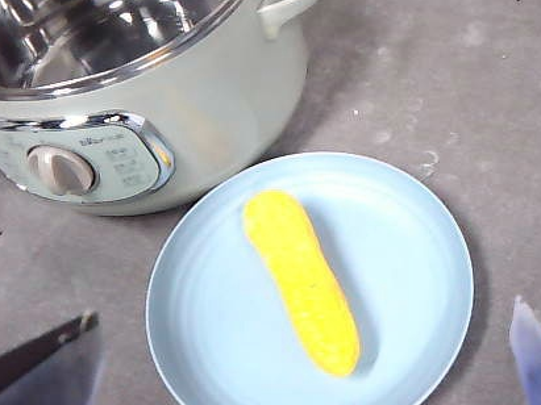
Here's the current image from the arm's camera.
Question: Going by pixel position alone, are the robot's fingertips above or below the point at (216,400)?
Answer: above

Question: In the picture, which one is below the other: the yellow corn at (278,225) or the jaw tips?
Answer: the jaw tips

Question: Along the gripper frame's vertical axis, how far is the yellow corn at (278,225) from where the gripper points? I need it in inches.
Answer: 2.7 inches down

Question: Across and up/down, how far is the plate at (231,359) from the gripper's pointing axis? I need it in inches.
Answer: 1.9 inches left / 5.5 inches down

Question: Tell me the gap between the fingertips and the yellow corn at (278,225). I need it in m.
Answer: approx. 0.236 metres

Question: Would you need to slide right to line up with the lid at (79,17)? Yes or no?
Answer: no

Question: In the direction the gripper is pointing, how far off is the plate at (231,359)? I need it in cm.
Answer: approx. 18.8 centimetres

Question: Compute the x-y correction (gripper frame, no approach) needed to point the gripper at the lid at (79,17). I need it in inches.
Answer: 7.5 inches left / 1.8 inches up

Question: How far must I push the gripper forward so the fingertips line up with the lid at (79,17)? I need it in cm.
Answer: approx. 39.7 centimetres

